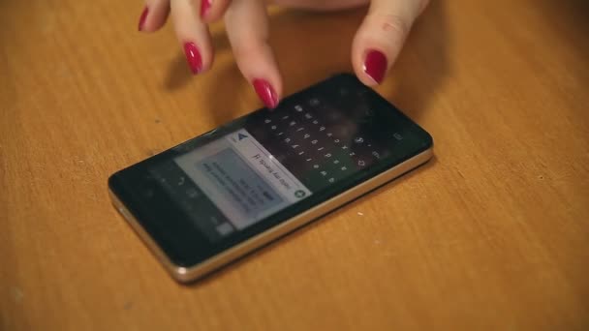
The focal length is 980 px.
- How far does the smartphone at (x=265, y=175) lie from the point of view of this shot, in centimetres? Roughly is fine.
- Looks like 44 centimetres.
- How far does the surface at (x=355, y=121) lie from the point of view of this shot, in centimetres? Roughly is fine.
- Looks like 46 centimetres.
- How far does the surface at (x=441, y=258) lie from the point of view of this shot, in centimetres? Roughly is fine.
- Looks like 42 centimetres.
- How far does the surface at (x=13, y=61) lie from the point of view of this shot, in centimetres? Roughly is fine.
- Looks like 51 centimetres.
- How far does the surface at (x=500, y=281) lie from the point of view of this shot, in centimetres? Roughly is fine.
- Looks like 41 centimetres.
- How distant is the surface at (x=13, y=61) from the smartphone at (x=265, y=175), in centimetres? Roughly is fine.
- 16 centimetres
